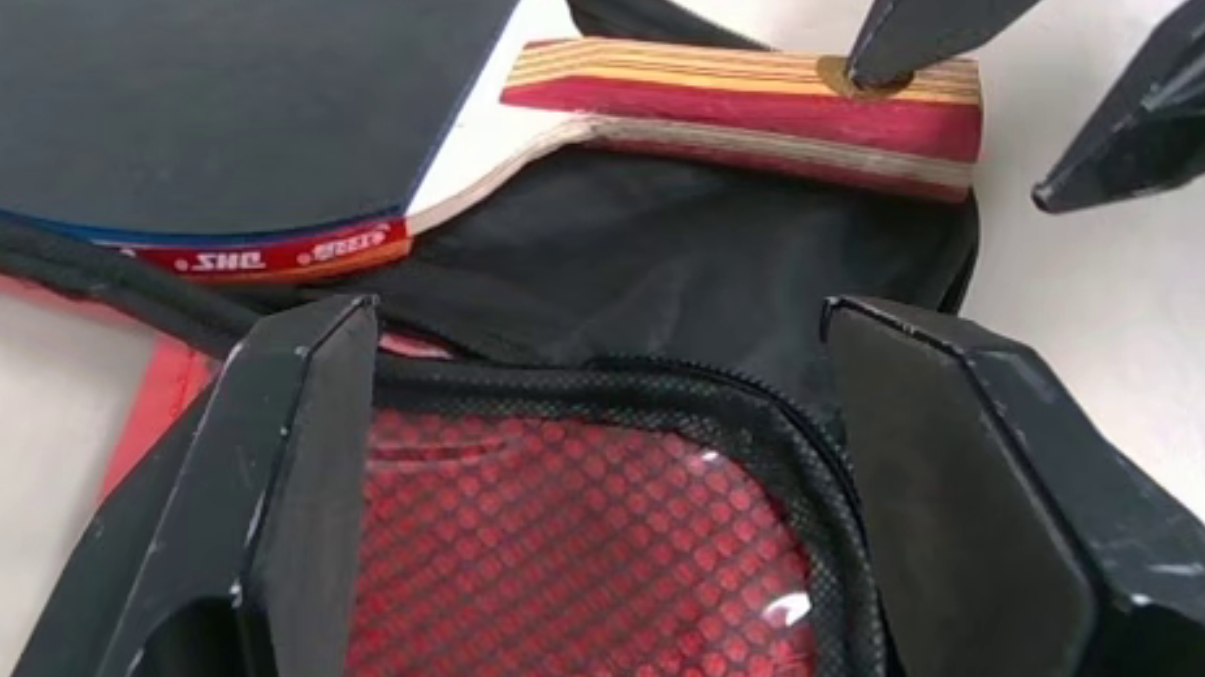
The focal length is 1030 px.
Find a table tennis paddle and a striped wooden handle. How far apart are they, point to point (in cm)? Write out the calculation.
Table tennis paddle: pixel (212, 92), depth ≈ 22.1 cm
Striped wooden handle: pixel (748, 108), depth ≈ 21.4 cm
Gap in the image plane ≈ 11.4 cm
Depth gap = 22.1 - 21.4 = 0.7 cm
Straight-line distance = √(gap in the image plane² + depth gap²) = √(11.4² + 0.7²) = 11.4 cm
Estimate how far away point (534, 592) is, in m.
0.153
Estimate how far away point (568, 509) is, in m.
0.161
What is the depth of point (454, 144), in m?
0.215
